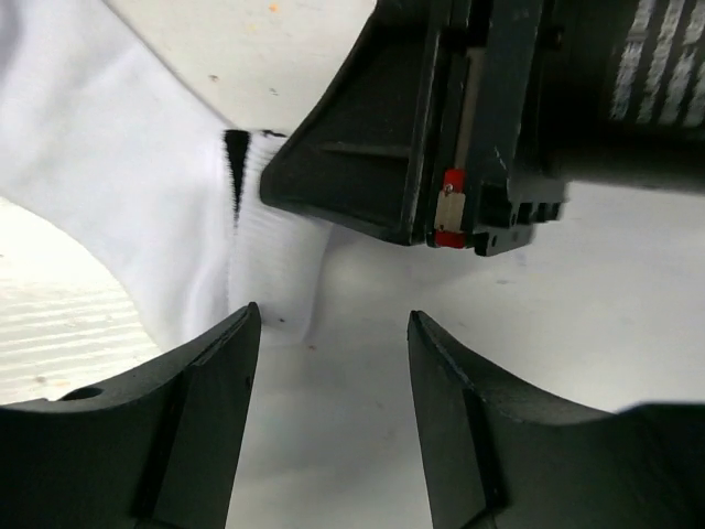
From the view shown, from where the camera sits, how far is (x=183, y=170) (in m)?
0.183

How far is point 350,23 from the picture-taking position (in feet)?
0.671

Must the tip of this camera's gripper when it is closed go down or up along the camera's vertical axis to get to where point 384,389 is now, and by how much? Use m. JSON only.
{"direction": "down", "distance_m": 0.040}

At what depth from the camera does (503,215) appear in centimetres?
10.1

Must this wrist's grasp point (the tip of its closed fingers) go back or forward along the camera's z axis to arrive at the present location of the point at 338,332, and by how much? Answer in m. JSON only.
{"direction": "forward", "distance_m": 0.050}

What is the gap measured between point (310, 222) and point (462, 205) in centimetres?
8.3

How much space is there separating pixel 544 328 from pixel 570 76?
16.4 cm

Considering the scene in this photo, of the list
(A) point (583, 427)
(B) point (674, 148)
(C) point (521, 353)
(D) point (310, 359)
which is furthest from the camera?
(C) point (521, 353)

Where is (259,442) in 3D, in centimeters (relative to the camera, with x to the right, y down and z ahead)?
(-4.0, 7.7, 18.8)

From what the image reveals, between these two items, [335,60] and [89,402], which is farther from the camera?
[335,60]

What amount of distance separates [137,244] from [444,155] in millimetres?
134

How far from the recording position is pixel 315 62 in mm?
200

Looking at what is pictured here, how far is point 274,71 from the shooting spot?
195 millimetres

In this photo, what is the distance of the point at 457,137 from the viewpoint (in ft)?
0.336

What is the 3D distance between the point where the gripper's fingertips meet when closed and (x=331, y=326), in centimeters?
5.0

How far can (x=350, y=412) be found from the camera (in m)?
0.199

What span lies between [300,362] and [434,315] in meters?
0.069

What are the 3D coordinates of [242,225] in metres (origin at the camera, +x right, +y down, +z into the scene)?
(-0.043, -0.017, 0.171)

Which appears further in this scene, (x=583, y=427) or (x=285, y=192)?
(x=285, y=192)

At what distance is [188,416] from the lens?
0.086 metres

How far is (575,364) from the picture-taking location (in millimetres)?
232

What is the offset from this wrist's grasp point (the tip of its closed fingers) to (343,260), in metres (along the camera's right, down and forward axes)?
(0.002, -0.021, 0.051)

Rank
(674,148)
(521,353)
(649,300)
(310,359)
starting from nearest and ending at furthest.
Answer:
(674,148) → (310,359) → (521,353) → (649,300)

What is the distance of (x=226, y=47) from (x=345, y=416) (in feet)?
0.571

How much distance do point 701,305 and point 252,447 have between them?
0.882 ft

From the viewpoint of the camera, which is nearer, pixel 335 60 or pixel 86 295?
pixel 86 295

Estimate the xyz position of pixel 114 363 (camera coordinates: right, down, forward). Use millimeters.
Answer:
(-97, 39, 174)
